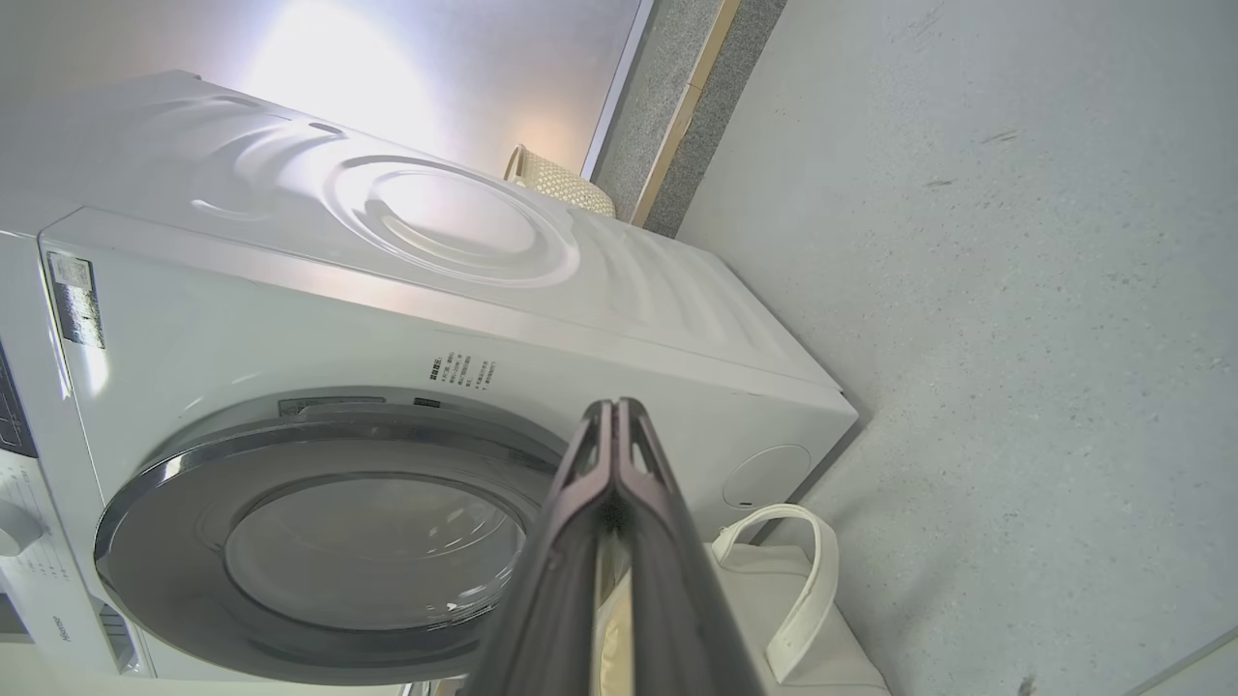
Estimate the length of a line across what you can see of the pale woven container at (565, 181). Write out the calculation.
Actual size ≈ 24.1 cm
Endpoints: (509, 160), (610, 198)
Apparent size = √((610 − 509)² + (198 − 160)²) = 108 px
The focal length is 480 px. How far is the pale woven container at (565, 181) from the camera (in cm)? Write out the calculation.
Distance = focal length × actual size / apparent size = 480 × 24.1 / 108 = 107.1 cm
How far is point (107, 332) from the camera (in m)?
0.324
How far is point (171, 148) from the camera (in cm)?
40.1
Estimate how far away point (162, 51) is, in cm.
98.9
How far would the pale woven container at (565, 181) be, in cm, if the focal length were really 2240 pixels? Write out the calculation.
Distance = focal length × actual size / apparent size = 2240 × 24.1 / 108 = 499.9 cm
